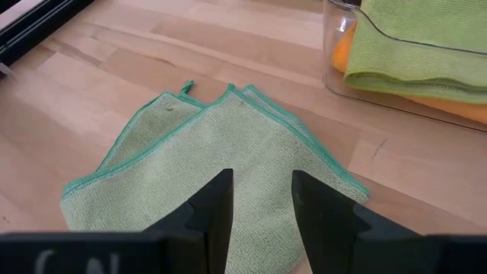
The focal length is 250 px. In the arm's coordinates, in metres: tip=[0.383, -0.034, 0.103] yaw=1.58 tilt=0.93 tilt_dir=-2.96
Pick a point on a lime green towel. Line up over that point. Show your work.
Lime green towel: pixel (394, 67)
Going straight down, the gripper lands at: (286, 230)
Gap right in the picture ≈ 0.112 m
Gap up in the picture ≈ 0.132 m
Picture right, in the arm's axes = (cos(yaw), sin(yaw)) = (cos(1.58), sin(1.58)) = (-0.009, 1.000)
Picture up, in the arm's axes = (-sin(yaw), cos(yaw)) = (-1.000, -0.009)
Move = gap right × picture right + gap up × picture up = 0.112 × (-0.009, 1.000) + 0.132 × (-1.000, -0.009) = (-0.133, 0.111) m
Target = tip + move = (0.383, -0.034) + (-0.133, 0.111) = (0.250, 0.077) m
Length of the move = √((-0.133)² + 0.111²) = 0.173 m
Lined up already (within 0.02 m)? 0.173 ≥ 0.02, so no
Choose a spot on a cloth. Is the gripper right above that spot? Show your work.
Cloth: pixel (472, 111)
Going straight down, the gripper lands at: (286, 230)
Gap right in the picture ≈ 0.171 m
Gap up in the picture ≈ 0.091 m
Picture right, in the arm's axes = (cos(yaw), sin(yaw)) = (cos(1.58), sin(1.58)) = (-0.009, 1.000)
Picture up, in the arm's axes = (-sin(yaw), cos(yaw)) = (-1.000, -0.009)
Move = gap right × picture right + gap up × picture up = 0.171 × (-0.009, 1.000) + 0.091 × (-1.000, -0.009) = (-0.093, 0.170) m
Target = tip + move = (0.383, -0.034) + (-0.093, 0.170) = (0.290, 0.136) m
Length of the move = √((-0.093)² + 0.170²) = 0.194 m
Lined up (within 0.02 m)? 0.194 ≥ 0.02, so no
